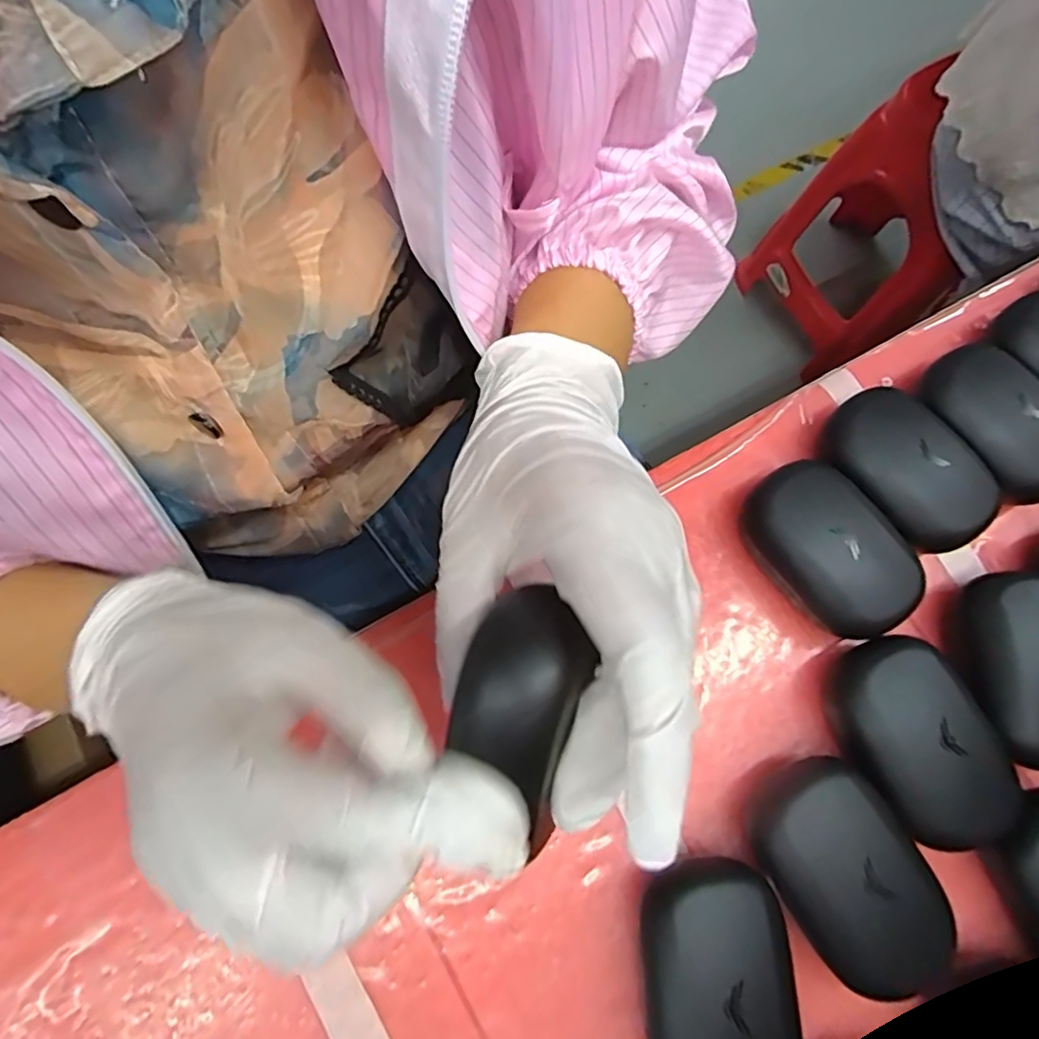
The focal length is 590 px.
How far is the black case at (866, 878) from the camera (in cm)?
24.3
